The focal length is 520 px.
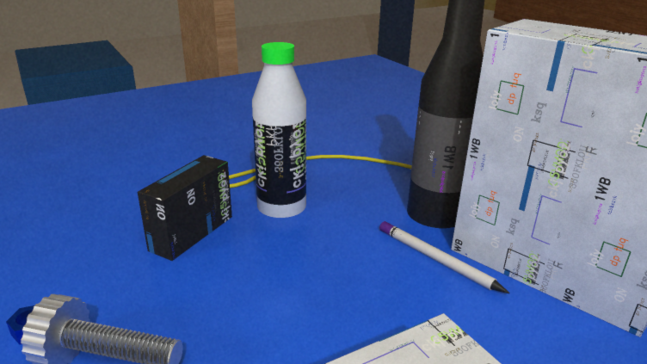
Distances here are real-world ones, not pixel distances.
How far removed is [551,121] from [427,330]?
18.8 cm

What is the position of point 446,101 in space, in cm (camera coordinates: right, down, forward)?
(10.7, -7.0, 46.2)

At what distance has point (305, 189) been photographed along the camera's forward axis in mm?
539

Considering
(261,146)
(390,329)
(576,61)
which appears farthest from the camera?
(261,146)

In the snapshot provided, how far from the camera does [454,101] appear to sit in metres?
0.460

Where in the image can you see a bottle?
[280,134]

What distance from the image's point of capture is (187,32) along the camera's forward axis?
241.1cm

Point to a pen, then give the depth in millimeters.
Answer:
(443, 257), 462 millimeters

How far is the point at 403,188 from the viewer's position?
59.2 centimetres

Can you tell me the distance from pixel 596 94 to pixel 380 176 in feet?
0.946

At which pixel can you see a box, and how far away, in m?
[185,206], 0.460 m

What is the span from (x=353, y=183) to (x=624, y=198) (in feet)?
0.952

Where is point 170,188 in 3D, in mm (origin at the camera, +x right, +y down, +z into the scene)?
(-133, 6, 449)

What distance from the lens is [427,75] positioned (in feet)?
1.559

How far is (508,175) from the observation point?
42.3 centimetres

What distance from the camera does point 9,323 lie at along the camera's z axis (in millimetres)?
368

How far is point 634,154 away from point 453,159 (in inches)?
6.16

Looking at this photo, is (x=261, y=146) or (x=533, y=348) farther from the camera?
(x=261, y=146)

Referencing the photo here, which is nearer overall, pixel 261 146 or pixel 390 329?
pixel 390 329

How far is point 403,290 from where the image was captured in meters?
0.434
